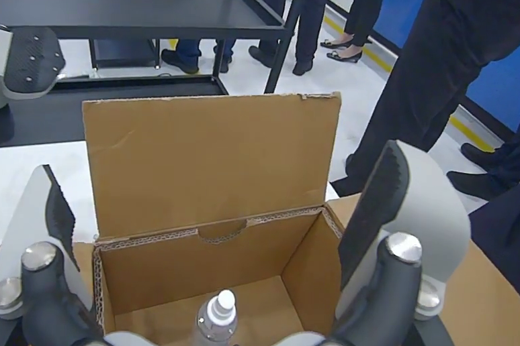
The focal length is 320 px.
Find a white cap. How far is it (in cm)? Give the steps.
Pixel: (222, 308)
Edge pixels: (220, 292), (222, 325)
Size in the image = √((222 - 220)² + (325 - 292)²) = 33 px
Actual size ≈ 2.7 cm
Distance = focal length × actual size / size in the image = 320 × 2.7 / 33 = 26.2 cm
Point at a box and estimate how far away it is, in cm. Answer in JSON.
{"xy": [234, 209], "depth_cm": 29.4}
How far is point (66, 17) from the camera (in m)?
0.556
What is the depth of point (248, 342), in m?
0.360
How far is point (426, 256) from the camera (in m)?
0.074
